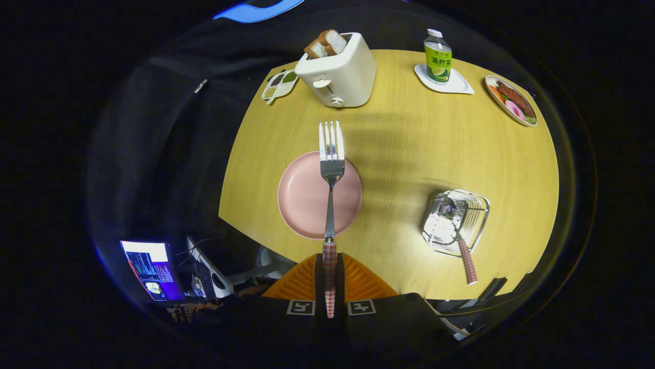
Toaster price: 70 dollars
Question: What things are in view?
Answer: Table, toaster, bread, fork, plate, bottle, wire basket, dishes, screen

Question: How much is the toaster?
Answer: The toaster costs 70 dollars.

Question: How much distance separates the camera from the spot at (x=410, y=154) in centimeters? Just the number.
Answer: 30.4

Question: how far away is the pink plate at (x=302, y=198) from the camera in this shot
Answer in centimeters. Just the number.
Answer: 39.2

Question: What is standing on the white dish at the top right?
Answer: A bottle with a green label

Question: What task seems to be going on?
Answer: Setting the table with a fork

